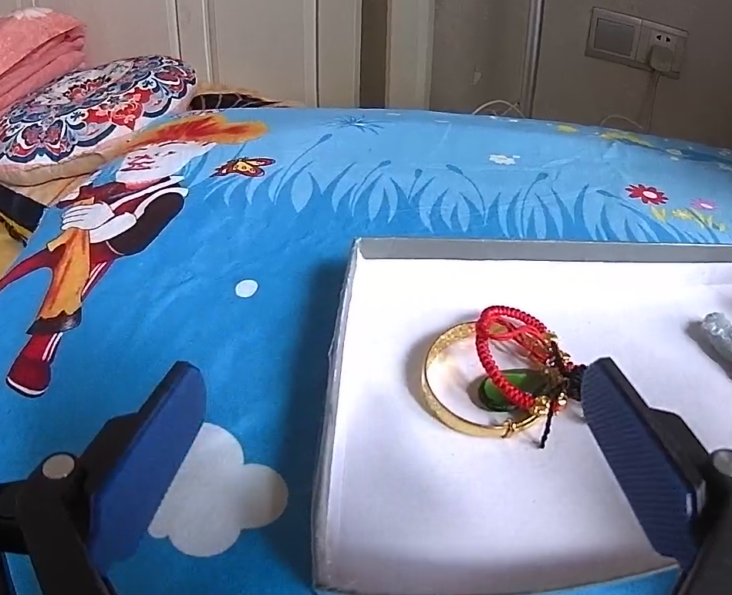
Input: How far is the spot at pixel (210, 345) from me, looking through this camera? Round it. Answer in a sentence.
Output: That's 23 cm.
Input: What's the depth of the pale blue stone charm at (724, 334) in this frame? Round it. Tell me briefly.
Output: About 20 cm from the camera.
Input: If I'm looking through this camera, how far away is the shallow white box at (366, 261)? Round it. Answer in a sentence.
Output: The camera is 25 cm from the shallow white box at (366, 261).
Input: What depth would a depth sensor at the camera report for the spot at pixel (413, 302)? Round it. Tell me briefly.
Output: 24 cm.
